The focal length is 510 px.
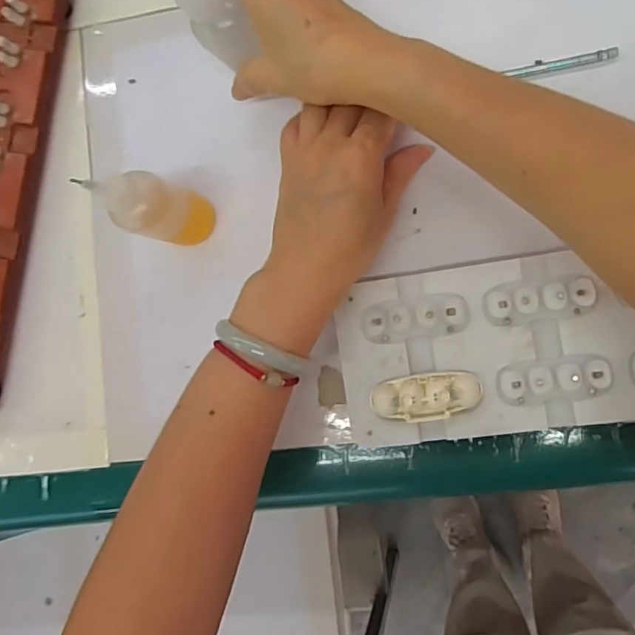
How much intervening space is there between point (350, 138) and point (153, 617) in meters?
0.24

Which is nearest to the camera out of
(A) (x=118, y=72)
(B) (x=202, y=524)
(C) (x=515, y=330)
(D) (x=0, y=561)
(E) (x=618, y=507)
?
(B) (x=202, y=524)

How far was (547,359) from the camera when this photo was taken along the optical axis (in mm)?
284

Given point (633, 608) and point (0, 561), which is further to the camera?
point (633, 608)

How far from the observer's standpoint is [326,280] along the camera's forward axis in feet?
0.87

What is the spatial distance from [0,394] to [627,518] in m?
1.13

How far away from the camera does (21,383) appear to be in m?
0.40

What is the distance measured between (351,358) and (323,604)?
474 mm

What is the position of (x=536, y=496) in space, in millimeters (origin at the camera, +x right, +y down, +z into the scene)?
(446, 352, 1011)

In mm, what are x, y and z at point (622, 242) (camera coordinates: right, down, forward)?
(118, -29, 181)

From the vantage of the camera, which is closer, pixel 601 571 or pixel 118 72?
pixel 118 72

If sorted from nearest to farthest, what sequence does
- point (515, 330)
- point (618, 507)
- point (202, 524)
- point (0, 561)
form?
1. point (202, 524)
2. point (515, 330)
3. point (0, 561)
4. point (618, 507)

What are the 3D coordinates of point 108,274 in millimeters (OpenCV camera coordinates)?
(-144, -34, 376)

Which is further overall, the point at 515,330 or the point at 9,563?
the point at 9,563

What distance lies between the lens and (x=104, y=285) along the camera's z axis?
1.236 feet

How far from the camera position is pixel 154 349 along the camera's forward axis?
14.88 inches

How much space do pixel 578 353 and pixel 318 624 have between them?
0.54 m

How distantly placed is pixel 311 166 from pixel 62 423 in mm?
255

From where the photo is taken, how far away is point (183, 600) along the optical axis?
0.825 feet

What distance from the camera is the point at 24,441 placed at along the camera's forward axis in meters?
0.39

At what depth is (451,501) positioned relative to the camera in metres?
1.06

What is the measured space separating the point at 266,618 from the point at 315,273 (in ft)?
1.91

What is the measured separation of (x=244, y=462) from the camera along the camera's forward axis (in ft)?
0.88
